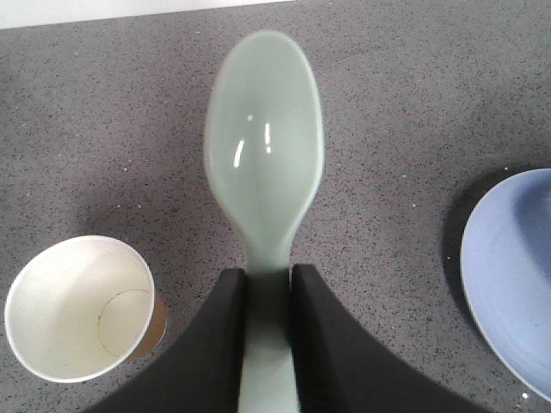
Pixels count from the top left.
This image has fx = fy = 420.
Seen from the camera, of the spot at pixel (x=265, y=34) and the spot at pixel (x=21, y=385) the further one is the spot at pixel (x=21, y=385).
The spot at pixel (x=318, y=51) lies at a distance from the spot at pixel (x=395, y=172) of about 0.177 m.
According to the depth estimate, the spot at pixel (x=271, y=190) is 0.124 m from the camera.
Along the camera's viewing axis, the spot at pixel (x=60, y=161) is 0.450 m out.
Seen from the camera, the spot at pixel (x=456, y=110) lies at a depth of 0.481 m.
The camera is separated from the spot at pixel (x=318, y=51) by 0.513 m.
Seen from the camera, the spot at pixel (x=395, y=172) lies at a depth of 0.449 m.
